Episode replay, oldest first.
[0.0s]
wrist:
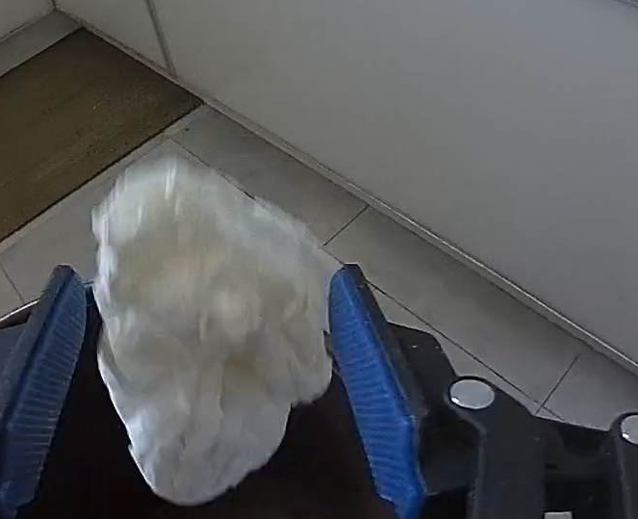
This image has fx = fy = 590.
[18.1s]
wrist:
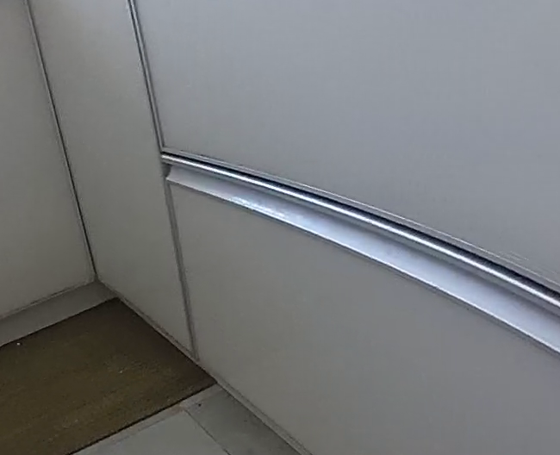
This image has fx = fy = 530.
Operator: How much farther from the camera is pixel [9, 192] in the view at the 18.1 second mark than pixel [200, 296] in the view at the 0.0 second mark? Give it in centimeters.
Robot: 78.1 cm
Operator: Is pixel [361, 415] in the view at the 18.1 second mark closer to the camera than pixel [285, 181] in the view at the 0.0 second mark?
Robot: Yes
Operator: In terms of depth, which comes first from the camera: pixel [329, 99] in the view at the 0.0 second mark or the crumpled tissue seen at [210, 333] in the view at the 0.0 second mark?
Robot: The crumpled tissue seen at [210, 333] in the view at the 0.0 second mark
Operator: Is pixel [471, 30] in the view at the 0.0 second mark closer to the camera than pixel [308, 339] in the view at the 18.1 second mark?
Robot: Yes
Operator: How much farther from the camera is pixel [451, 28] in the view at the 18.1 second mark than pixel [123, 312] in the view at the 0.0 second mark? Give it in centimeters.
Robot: 19.8 cm
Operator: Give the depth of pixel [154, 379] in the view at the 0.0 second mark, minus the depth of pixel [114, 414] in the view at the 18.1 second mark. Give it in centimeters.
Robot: -67.5 cm
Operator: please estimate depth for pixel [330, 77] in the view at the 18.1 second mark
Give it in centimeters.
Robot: 41.0 cm
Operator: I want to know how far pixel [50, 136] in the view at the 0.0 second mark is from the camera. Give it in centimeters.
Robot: 82.2 cm
